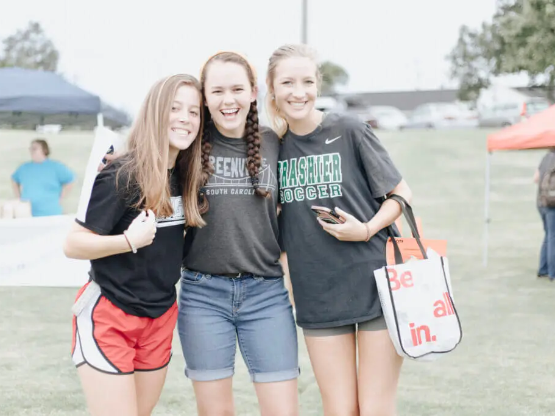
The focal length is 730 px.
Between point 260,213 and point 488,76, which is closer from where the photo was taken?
point 260,213

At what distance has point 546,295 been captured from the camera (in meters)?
8.29

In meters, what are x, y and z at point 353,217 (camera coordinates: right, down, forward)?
(0.28, 0.04, 2.72)

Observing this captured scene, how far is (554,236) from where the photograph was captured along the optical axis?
923cm

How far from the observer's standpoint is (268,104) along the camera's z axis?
2994 millimetres

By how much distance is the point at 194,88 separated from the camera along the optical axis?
2756mm

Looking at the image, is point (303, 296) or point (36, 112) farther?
point (36, 112)

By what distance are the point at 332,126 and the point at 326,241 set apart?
17.5 inches

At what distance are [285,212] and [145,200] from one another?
57 centimetres

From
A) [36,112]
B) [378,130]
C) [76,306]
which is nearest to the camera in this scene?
[76,306]

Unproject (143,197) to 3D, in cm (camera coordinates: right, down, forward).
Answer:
(-47, -4, 257)

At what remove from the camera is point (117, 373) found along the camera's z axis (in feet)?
8.45

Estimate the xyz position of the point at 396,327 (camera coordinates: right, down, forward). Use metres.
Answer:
(0.44, 0.44, 2.72)

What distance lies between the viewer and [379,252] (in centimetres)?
286

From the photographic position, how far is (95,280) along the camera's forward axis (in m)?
2.65

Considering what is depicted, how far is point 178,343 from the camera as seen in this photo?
619 centimetres

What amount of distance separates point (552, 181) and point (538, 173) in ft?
1.22

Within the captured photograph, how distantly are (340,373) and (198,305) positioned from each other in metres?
0.62

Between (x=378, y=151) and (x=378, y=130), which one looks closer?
(x=378, y=151)

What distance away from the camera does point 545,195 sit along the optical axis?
936 cm

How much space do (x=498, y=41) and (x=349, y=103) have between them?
1300cm

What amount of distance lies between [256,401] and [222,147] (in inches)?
90.0

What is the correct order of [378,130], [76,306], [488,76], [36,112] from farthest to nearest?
[488,76] > [378,130] > [36,112] > [76,306]
